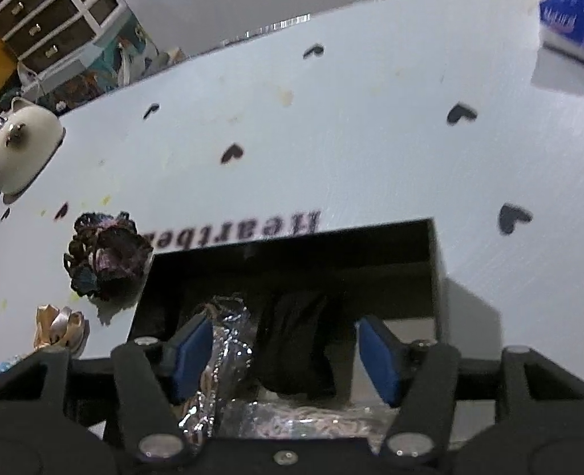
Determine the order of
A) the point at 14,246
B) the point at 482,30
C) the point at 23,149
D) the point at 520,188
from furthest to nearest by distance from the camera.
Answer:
the point at 23,149
the point at 14,246
the point at 482,30
the point at 520,188

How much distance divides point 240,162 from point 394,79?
0.591 ft

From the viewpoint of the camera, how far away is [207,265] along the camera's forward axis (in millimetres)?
299

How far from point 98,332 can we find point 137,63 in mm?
1086

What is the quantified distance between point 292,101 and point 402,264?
0.261 meters

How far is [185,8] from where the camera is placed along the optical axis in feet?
3.808

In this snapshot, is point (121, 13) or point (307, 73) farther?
point (121, 13)

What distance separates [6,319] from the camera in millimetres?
475

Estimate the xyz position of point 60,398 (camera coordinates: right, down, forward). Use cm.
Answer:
(-4.4, 3.1, 6.8)

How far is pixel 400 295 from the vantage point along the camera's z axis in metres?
0.270

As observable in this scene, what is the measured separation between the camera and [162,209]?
1.458 ft

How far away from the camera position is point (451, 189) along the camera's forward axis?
30.6cm

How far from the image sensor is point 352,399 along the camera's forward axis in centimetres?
24.9

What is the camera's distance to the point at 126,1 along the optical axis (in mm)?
1144

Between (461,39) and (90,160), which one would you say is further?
(90,160)

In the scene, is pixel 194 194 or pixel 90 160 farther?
pixel 90 160

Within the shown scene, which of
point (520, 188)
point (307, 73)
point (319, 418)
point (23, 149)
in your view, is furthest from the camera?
point (23, 149)

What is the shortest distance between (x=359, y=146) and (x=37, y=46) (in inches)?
46.65

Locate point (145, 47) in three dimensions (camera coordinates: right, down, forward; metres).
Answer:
(-0.484, -0.623, 1.240)

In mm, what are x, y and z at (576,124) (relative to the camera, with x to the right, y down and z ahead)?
(233, -89, 281)

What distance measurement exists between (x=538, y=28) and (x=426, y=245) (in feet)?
1.015

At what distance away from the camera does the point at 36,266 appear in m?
0.506

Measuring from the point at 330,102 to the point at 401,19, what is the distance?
158 mm
